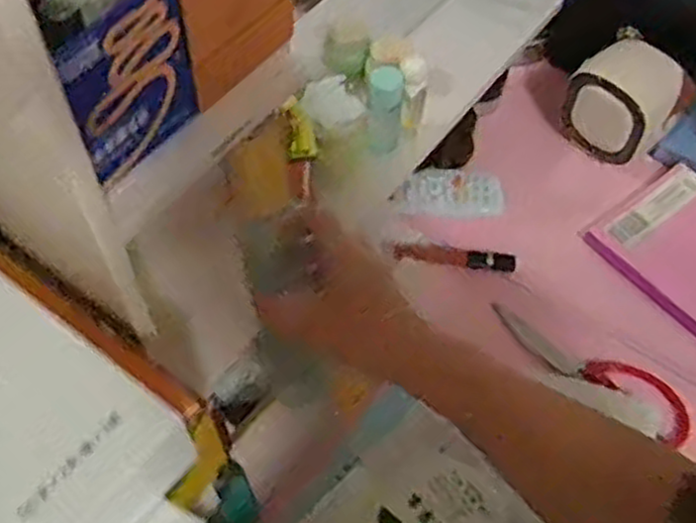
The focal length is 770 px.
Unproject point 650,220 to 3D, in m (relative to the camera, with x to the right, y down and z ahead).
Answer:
(0.285, -0.038, 0.735)

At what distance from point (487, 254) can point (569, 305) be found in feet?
0.28

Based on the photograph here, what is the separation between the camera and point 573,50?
33.74 inches

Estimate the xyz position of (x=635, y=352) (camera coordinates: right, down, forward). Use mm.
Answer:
(246, 78, 667)

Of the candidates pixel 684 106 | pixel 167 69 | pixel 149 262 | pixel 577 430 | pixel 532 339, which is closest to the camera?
pixel 167 69

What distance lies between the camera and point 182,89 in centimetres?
39.6

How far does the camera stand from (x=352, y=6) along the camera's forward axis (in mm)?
706

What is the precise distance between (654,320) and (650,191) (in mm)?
163

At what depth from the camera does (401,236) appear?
0.73 m

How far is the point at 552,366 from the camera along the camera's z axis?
660 millimetres

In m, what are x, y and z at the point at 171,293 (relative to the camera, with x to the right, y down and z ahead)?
(-0.124, 0.023, 0.538)

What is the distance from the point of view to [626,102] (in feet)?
2.37

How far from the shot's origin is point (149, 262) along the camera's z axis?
0.53m

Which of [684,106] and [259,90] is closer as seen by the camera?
[259,90]

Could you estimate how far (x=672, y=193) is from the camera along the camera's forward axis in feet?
2.54

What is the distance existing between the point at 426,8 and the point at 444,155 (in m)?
0.15

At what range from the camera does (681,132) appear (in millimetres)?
762

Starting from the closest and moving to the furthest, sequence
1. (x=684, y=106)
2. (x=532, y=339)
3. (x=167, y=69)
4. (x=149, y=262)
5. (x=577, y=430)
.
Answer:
(x=167, y=69), (x=577, y=430), (x=149, y=262), (x=532, y=339), (x=684, y=106)

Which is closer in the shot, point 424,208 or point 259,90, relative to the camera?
point 259,90

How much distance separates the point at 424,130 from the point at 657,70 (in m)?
0.23

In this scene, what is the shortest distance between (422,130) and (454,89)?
0.06 metres

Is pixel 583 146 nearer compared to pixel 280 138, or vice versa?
pixel 280 138

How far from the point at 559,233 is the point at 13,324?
507 millimetres
